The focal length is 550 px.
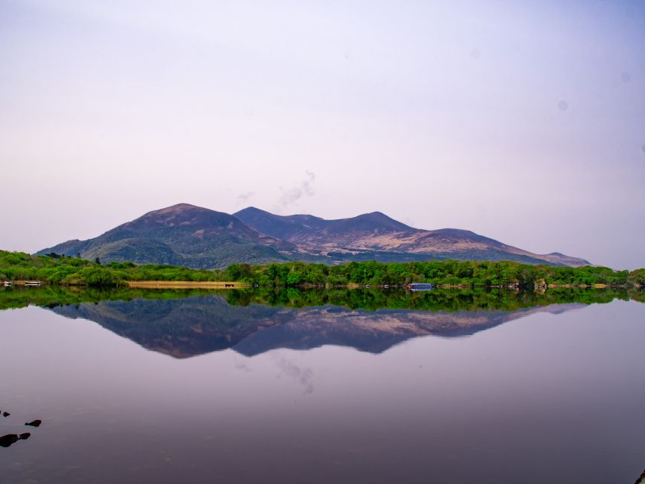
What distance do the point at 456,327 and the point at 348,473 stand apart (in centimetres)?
3658

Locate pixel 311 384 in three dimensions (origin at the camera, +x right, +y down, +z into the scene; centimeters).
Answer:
(-52, 649, 2512)

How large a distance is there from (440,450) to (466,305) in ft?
203

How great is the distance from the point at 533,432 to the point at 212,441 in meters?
10.3

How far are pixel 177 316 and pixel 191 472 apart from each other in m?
45.5

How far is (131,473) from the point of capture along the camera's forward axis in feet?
45.8

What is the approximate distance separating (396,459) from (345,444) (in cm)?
179

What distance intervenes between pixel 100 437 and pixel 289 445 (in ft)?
19.0

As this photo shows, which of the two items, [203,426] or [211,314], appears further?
[211,314]

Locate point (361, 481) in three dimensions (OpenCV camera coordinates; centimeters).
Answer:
(98, 599, 1385)

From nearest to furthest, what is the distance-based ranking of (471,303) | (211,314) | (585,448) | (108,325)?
(585,448) → (108,325) → (211,314) → (471,303)

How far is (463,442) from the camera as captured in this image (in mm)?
17029

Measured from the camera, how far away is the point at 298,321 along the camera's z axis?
53.5m

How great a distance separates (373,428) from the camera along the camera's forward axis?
1835 cm

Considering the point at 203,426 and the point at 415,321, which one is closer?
the point at 203,426

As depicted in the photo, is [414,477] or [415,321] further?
[415,321]

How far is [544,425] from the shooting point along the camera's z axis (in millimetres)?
19107

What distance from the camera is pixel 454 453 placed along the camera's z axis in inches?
635

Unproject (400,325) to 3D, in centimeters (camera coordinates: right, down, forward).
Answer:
(702, 758, 5018)

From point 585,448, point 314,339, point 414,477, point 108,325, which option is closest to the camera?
point 414,477

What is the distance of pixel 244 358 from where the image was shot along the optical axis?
32.6m

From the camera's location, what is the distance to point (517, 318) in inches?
2308

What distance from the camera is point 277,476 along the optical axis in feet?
46.4
